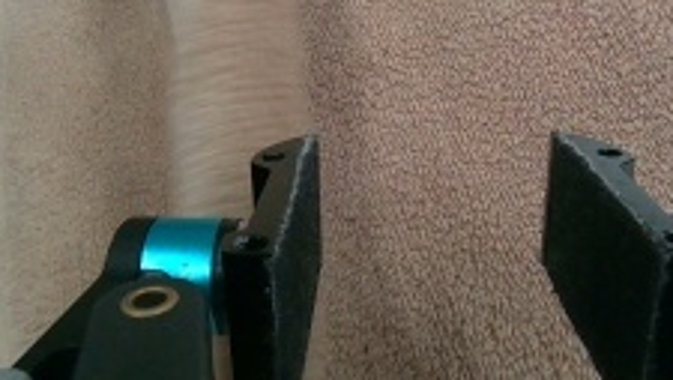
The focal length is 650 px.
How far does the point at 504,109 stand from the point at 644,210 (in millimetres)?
106

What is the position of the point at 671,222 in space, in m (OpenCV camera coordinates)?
(0.040, 0.004, 0.075)

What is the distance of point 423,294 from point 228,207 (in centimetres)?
5.2

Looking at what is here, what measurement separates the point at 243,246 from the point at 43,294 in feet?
0.430

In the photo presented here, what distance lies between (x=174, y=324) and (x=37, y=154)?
0.555ft

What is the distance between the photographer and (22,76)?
0.232 meters

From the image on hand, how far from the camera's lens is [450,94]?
0.613 ft

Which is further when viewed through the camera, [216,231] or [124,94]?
[124,94]

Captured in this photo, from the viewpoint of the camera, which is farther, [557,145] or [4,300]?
[4,300]

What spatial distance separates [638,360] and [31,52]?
22.8cm

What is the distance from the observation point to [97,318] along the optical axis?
0.216 feet

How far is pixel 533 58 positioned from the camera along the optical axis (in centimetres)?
18.7

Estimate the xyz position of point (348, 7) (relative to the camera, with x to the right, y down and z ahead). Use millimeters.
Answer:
(4, -60, 210)

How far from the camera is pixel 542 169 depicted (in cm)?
17.0

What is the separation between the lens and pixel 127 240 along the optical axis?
0.081 metres

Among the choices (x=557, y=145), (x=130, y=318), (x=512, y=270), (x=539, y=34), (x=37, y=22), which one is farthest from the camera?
(x=37, y=22)

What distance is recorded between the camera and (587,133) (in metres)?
0.172

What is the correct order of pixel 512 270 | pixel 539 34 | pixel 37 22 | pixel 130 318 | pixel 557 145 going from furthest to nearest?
pixel 37 22 > pixel 539 34 > pixel 512 270 > pixel 557 145 > pixel 130 318

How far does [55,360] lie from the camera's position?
0.069 metres

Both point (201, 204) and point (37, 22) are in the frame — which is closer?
point (201, 204)

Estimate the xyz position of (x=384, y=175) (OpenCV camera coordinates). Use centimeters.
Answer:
(1.3, -0.4, 17.8)

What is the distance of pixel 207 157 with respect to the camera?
16.5 centimetres

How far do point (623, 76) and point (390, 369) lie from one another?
0.104 m
